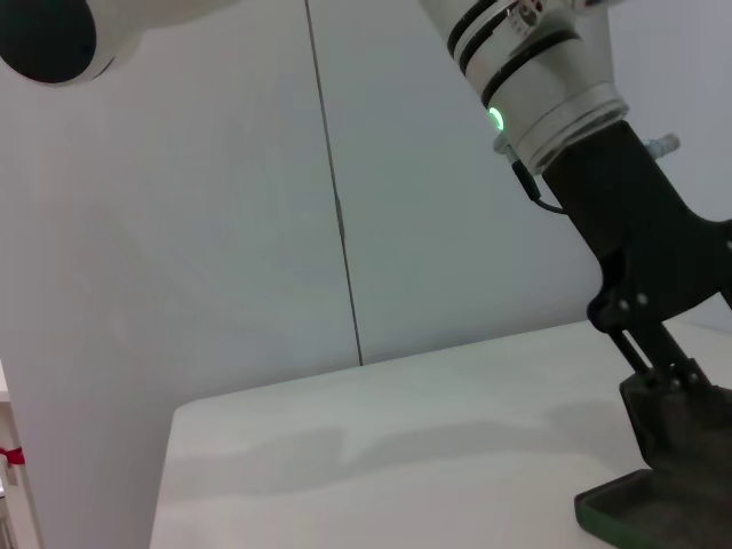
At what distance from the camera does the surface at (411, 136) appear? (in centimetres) 82.9 centimeters.
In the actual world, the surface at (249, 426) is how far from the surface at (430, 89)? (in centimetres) 43.9 centimeters.
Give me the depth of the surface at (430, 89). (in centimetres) 82.6 centimeters.
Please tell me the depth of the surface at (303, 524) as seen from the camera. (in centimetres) 48.3 centimeters.
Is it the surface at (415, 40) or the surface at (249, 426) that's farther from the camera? The surface at (415, 40).
